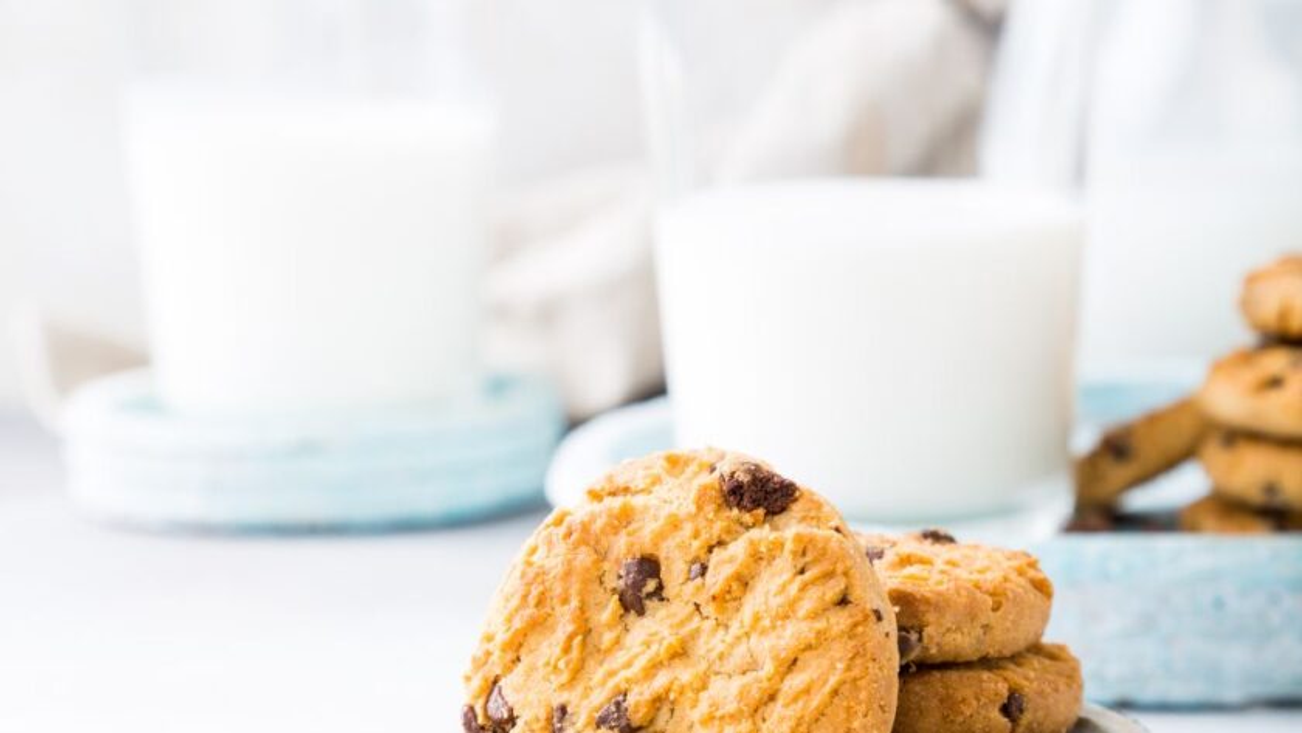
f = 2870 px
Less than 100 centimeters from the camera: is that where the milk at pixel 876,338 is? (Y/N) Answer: Y
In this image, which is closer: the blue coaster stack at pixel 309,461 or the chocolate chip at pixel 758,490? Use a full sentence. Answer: Comparing the blue coaster stack at pixel 309,461 with the chocolate chip at pixel 758,490, the nearer to the camera is the chocolate chip.
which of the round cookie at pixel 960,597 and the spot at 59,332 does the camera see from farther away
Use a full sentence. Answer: When the round cookie at pixel 960,597 and the spot at 59,332 are compared by camera distance, the farther is the spot at 59,332.
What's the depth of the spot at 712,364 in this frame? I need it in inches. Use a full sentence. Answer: Along the camera's viewing axis, the spot at 712,364 is 21.5 inches out.
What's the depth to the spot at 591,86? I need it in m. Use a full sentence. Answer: The spot at 591,86 lies at roughly 0.863 meters from the camera.
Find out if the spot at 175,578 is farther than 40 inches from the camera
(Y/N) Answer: N
